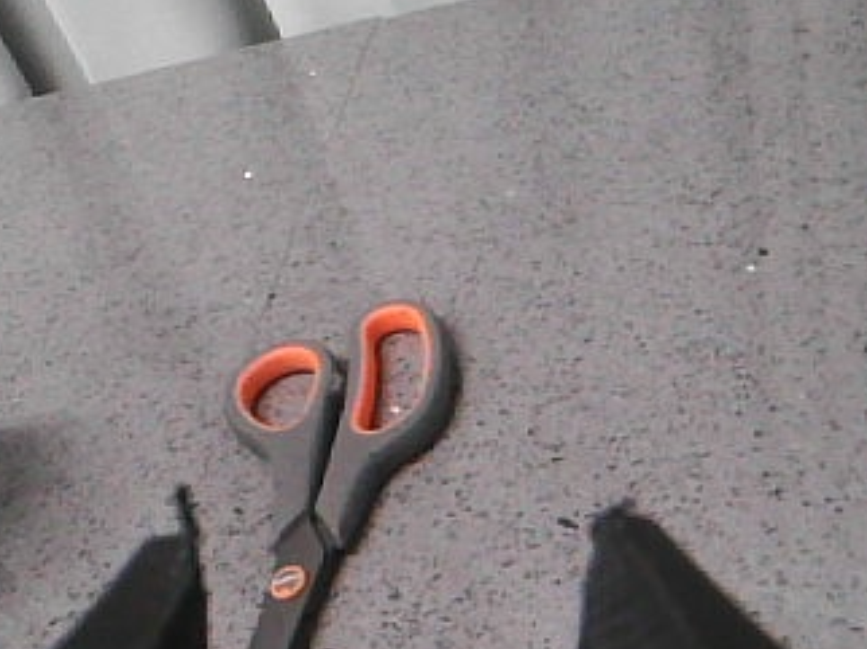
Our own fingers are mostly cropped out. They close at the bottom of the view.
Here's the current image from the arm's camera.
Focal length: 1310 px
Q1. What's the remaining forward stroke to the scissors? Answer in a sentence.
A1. Measured along the approach axis, the fingertips are short of the scissors by 250 mm.

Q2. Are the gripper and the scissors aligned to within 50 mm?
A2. no

